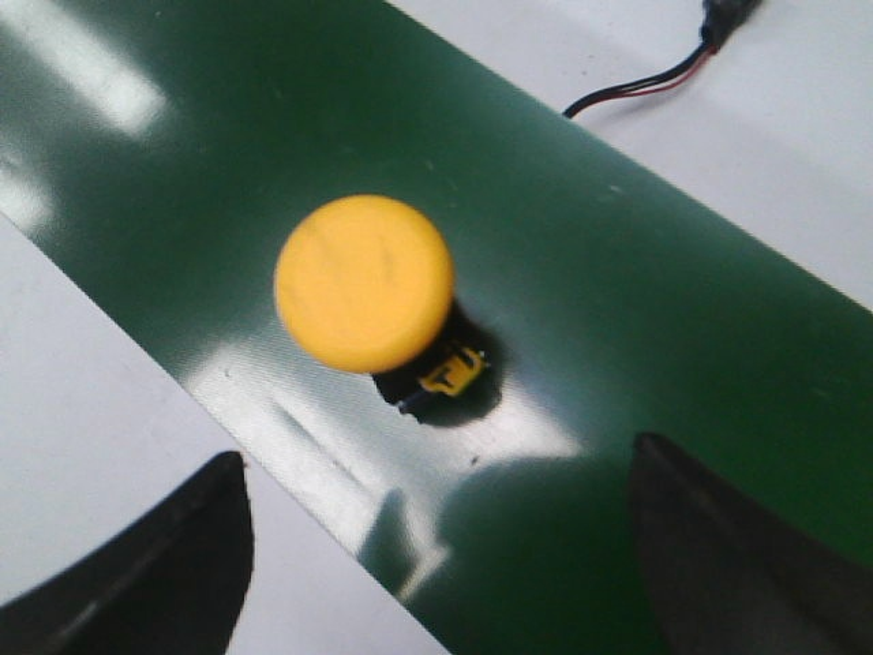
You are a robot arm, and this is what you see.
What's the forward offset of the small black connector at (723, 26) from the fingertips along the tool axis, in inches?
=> 8.4
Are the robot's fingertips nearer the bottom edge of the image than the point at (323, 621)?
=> no
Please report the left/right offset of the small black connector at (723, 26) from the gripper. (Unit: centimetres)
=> right by 11.8
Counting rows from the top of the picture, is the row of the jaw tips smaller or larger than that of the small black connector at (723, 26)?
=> larger
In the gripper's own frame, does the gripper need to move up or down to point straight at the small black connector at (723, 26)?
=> up
